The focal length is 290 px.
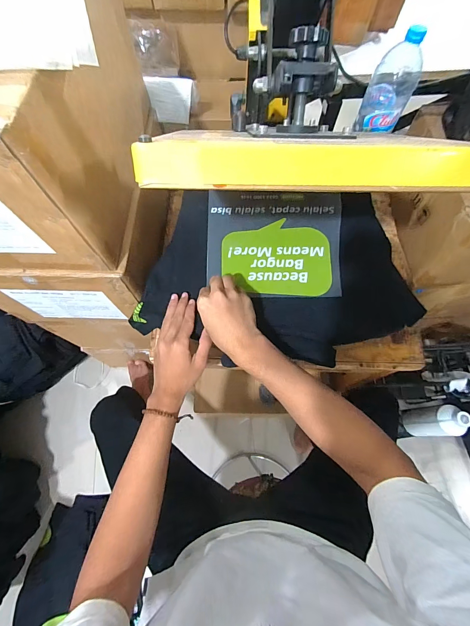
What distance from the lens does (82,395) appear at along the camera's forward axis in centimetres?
114.4

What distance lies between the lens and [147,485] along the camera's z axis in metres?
0.389

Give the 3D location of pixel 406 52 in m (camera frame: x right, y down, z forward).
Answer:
(0.319, -0.486, 0.557)

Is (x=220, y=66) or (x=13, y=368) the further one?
(x=13, y=368)

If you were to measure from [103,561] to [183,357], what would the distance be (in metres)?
0.259

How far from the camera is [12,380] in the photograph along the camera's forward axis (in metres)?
0.878

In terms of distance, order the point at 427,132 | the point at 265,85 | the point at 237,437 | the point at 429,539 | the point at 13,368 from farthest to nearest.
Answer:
the point at 237,437 → the point at 13,368 → the point at 427,132 → the point at 265,85 → the point at 429,539

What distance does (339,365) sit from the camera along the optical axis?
617mm

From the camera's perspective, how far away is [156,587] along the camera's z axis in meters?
0.437

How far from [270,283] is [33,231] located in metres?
0.370

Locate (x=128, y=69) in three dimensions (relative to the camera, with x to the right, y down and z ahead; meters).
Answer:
(-0.198, -0.452, 0.548)

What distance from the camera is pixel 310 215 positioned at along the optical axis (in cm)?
58.9

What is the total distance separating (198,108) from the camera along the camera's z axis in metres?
0.701

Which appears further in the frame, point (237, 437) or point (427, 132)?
point (237, 437)

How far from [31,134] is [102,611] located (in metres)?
0.493

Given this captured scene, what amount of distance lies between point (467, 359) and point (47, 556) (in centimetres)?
145.3

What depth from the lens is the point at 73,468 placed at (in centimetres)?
105.2

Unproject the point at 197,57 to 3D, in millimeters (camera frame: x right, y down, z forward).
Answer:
(-98, -673, 781)

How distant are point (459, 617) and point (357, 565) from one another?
214 mm

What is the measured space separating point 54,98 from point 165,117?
1.359 ft

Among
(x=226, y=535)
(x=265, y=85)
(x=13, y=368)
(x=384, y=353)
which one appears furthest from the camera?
(x=13, y=368)

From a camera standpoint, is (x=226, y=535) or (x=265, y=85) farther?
(x=226, y=535)

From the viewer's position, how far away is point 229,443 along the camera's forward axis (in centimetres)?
108.1
